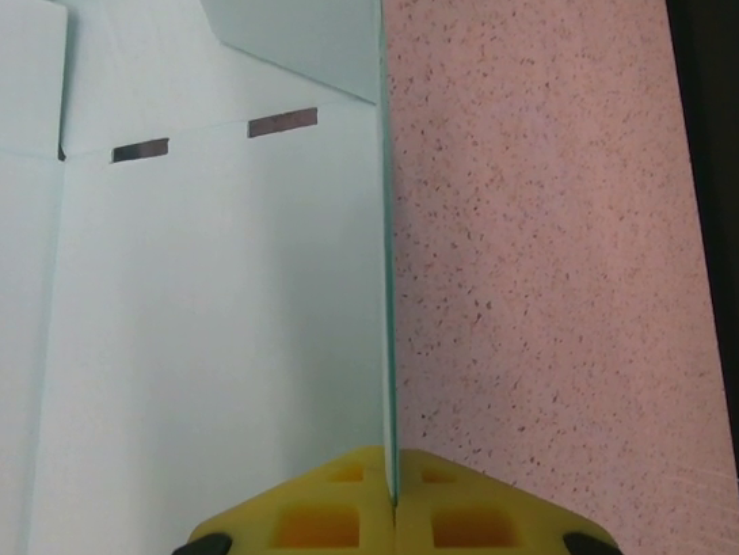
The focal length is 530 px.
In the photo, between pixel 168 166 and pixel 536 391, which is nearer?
pixel 168 166

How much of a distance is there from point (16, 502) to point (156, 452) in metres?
0.045

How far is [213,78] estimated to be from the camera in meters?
0.164

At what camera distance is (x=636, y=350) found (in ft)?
1.162

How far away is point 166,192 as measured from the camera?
16.6cm

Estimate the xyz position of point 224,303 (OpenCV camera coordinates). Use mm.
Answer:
(-42, 7, 155)

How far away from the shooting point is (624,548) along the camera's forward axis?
1.126ft

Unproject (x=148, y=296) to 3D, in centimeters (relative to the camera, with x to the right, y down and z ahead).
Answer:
(-6.7, 0.6, 16.3)

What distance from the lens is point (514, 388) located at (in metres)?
0.281

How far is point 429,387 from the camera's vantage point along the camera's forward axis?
0.246m

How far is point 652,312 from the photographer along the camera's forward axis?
36.7cm

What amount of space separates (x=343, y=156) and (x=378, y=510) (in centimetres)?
10.0

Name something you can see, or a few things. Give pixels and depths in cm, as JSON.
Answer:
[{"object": "box", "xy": [195, 352], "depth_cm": 15.6}]

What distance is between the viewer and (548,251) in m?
0.299

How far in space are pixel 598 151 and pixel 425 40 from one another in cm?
14.9

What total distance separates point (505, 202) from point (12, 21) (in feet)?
0.709

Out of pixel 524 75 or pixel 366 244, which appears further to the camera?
pixel 524 75

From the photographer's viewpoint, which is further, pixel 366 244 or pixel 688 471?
pixel 688 471
